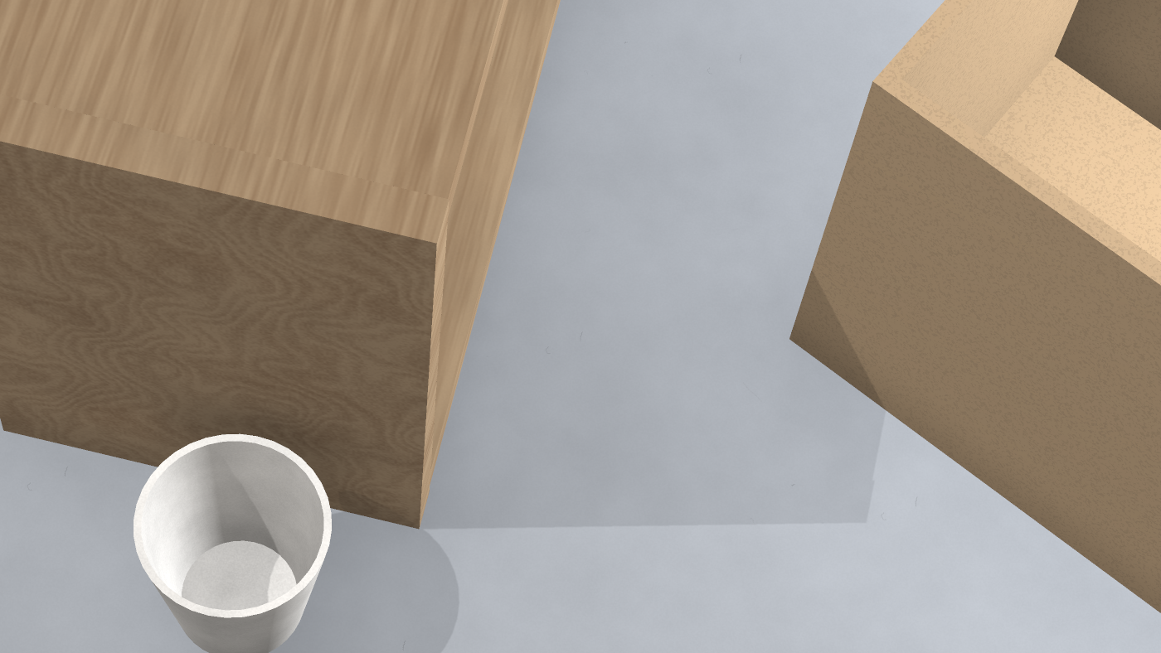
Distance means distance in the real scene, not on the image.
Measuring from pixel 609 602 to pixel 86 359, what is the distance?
0.238m

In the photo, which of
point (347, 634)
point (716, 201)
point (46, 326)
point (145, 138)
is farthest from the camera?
point (716, 201)

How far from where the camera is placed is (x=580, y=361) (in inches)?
48.65

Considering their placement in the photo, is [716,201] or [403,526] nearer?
[403,526]

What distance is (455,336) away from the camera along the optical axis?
1218mm

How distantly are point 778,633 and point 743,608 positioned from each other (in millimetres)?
18

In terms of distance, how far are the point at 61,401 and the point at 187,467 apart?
0.070 m

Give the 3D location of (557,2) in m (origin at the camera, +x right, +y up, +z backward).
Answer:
(-0.010, 0.146, -1.297)

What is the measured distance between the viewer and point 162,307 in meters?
1.058

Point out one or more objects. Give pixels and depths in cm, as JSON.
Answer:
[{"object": "cup", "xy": [234, 540], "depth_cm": 118.5}]

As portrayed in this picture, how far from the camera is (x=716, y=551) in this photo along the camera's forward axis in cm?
120.3

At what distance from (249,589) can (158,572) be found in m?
0.061

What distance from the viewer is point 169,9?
0.995 meters

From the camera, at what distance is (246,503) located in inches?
45.66

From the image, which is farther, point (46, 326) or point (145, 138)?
point (46, 326)

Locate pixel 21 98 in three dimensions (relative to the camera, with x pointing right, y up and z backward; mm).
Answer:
(-189, 77, -976)

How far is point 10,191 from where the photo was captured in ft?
3.283

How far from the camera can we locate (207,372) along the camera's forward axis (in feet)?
3.615
